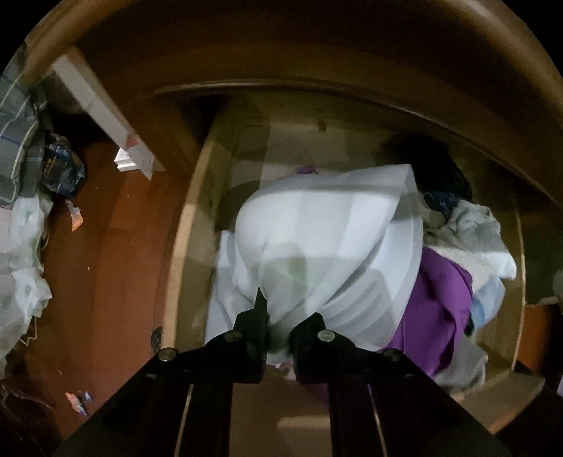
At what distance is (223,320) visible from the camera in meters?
0.178

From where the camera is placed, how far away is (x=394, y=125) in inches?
7.88

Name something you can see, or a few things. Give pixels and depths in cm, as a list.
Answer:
- drawer [186, 224]: 13.8 cm
- reddish floor [105, 281]: 44.4 cm
- purple garment [436, 309]: 10.4 cm

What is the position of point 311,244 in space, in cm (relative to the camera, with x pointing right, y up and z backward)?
(1.4, -0.3, -9.8)

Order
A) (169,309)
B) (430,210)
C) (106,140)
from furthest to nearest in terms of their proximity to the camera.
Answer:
(106,140), (430,210), (169,309)

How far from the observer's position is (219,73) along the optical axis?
75 mm

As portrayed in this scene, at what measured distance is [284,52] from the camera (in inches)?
2.43

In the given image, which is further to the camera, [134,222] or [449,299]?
[134,222]

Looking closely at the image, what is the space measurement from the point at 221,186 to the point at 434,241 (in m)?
0.197

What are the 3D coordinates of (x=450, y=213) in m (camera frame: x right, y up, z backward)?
(0.194, 0.029, -0.192)

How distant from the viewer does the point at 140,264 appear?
458 mm

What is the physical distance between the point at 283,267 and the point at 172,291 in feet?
0.264

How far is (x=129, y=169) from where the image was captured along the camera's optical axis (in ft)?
1.720

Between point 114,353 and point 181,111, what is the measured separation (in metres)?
0.612

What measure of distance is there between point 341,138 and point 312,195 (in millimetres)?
167

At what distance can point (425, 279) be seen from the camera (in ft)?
0.406

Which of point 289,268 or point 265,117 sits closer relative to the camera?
point 289,268

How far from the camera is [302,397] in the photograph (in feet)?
0.538
